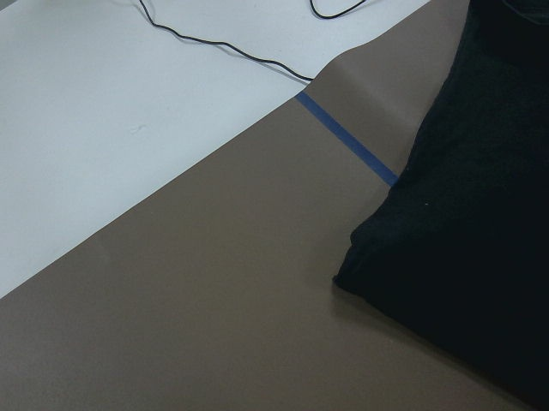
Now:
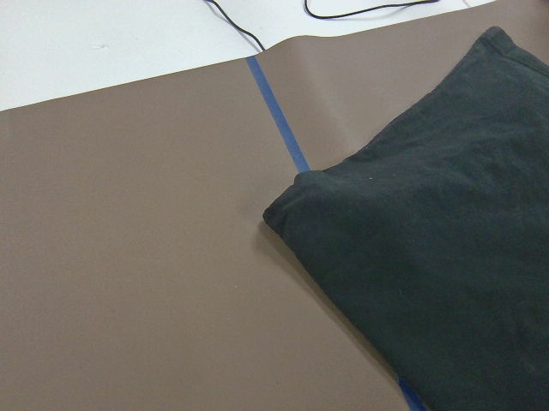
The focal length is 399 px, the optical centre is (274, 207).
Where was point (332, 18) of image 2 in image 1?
[346, 13]
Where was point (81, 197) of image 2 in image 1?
[201, 299]
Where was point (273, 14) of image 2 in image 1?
[286, 33]
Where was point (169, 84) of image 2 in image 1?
[233, 152]
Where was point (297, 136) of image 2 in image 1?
[383, 161]
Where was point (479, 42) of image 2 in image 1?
out of view
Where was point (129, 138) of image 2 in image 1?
[219, 222]
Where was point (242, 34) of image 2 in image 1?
[265, 65]
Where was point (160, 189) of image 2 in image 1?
[272, 265]
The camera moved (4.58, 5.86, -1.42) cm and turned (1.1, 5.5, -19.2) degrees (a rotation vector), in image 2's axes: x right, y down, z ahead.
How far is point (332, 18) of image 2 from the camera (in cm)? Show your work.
Match in image 1: (346, 13)
Lens distortion: small
Corrected for the turn = (346, 13) rotated by (-1.1, -5.5, 19.2) degrees = (364, 53)
Parallax in y = 53 - 18 = 35 px
Pixels from centre = 53 - 207 = -154 px
Depth = (focal length * move down - pixels from centre * move ahead) / parallax = (399 * 5.86 - (-154) * (-1.42)) / 35 = (2338.14 - 218.68) / 35 = 2119.46 / 35 = 60.6 cm
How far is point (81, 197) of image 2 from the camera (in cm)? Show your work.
Match in image 1: (201, 299)
Lens distortion: small
Corrected for the turn = (201, 299) rotated by (-1.1, -5.5, 19.2) degrees = (132, 273)
Parallax in y = 273 - 197 = 76 px
Pixels from centre = 273 - 207 = 66 px
Depth = (focal length * move down - pixels from centre * move ahead) / parallax = (399 * 5.86 - 66 * (-1.42)) / 76 = (2338.14 - (-93.72)) / 76 = 2431.86 / 76 = 32.0 cm
